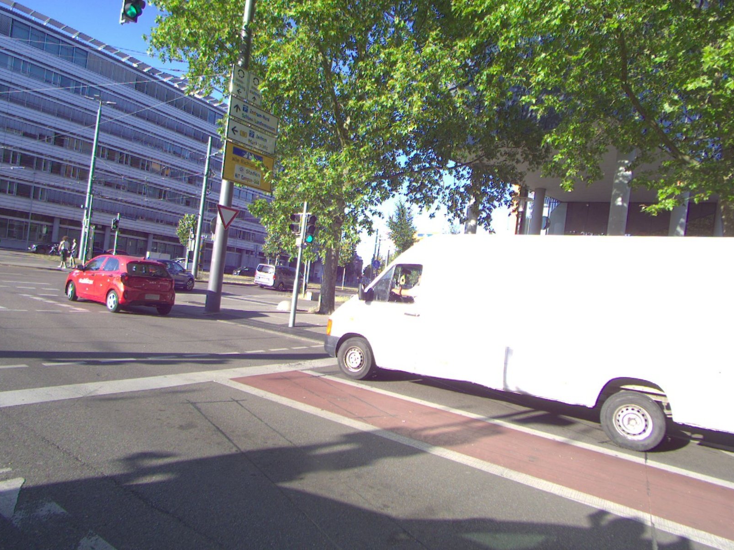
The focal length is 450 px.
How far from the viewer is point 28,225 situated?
51273mm

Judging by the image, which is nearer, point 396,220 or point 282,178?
point 282,178

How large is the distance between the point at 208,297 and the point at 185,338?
12.3 m

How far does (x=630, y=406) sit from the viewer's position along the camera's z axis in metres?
5.50

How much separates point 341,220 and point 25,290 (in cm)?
1068

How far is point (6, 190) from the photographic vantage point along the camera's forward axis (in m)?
50.0

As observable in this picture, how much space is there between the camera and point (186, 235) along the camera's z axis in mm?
48467

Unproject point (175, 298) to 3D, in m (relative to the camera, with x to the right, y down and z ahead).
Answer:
(-5.33, 0.64, 12.48)

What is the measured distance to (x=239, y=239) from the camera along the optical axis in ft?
255

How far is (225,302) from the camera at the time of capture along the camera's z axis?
18.9 metres

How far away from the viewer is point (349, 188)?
16.0m

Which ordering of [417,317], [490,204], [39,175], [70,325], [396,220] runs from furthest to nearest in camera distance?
[39,175] → [396,220] → [490,204] → [70,325] → [417,317]

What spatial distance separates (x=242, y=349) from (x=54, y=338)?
3213mm

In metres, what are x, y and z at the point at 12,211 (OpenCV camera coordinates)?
(-40.60, -6.92, 51.43)

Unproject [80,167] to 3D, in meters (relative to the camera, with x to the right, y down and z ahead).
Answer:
(-35.22, -12.66, 55.56)

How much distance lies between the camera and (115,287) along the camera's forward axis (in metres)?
11.6

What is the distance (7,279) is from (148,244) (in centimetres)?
5073

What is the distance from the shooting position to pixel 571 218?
1512 inches

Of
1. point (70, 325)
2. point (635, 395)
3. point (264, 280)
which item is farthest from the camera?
point (264, 280)

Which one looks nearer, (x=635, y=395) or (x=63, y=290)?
(x=635, y=395)

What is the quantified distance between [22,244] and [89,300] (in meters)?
51.4

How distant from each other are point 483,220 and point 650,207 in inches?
417

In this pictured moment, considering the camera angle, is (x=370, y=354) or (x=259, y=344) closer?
(x=370, y=354)
